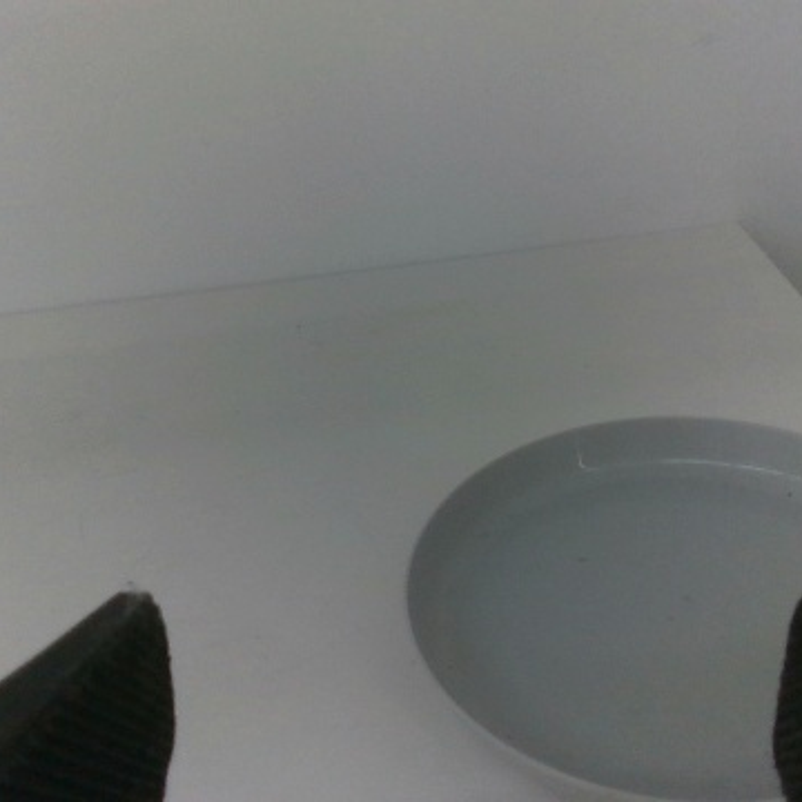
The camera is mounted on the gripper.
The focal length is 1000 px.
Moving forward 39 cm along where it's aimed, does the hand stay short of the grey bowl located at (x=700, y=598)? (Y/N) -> N
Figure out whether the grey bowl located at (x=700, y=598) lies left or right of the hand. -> right
